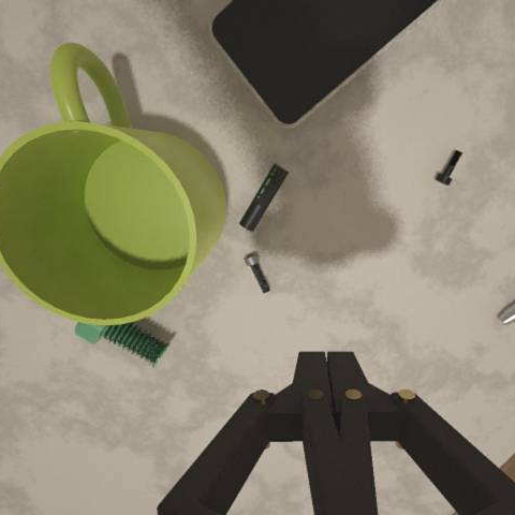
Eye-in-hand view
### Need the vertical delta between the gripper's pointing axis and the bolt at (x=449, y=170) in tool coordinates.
6.5 cm up

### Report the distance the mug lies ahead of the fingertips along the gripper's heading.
11.3 cm

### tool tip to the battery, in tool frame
3.1 cm left, 4.8 cm up, 10.8 cm forward

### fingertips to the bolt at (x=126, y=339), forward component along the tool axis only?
9.6 cm

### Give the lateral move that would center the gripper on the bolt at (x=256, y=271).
3.7 cm left

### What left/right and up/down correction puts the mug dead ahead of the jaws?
13.4 cm left, 4.3 cm up

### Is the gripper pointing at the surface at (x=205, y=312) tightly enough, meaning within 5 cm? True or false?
false

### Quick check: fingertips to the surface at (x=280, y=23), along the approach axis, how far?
10.9 cm

